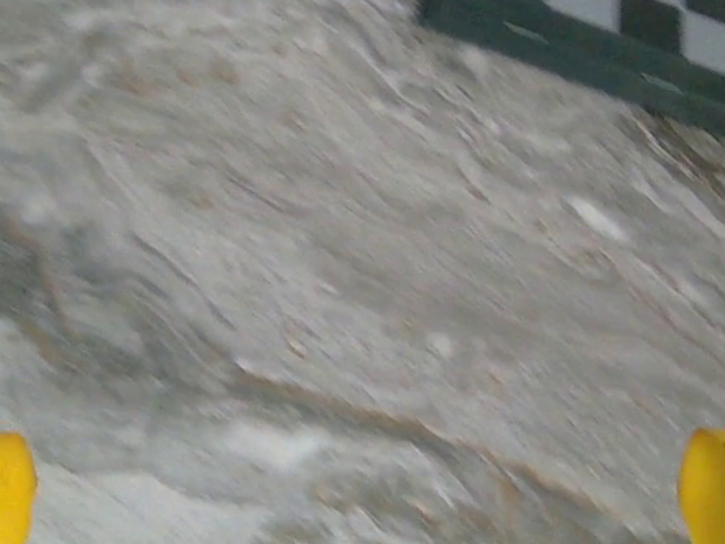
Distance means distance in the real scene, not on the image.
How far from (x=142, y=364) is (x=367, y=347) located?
89 millimetres

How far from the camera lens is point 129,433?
23.4 centimetres

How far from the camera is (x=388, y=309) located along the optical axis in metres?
0.279

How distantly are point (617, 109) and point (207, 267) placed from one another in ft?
0.814

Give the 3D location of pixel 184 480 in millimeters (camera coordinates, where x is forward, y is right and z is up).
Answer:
(232, -63, -74)

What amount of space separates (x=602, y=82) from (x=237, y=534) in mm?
296

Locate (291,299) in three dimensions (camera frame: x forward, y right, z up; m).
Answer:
(0.270, -0.030, -0.011)

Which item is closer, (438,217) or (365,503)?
(365,503)

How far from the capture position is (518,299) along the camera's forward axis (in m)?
0.296

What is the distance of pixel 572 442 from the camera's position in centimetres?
27.4

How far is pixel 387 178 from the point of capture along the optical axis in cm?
30.7

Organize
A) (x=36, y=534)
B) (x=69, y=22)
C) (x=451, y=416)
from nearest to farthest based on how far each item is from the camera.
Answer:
(x=36, y=534), (x=451, y=416), (x=69, y=22)

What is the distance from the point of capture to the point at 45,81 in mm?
284

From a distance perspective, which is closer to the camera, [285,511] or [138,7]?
[285,511]

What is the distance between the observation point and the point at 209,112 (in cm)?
29.8

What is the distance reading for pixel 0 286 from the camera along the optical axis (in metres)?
0.243

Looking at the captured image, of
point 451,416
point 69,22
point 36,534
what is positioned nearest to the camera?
point 36,534

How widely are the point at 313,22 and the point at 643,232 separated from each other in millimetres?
205

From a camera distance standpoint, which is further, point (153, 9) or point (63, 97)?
point (153, 9)

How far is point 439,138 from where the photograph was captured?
32.5 centimetres

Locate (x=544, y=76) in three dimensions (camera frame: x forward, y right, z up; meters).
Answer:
(0.362, 0.104, 0.111)

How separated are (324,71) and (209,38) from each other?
60 mm

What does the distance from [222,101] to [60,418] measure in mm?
158
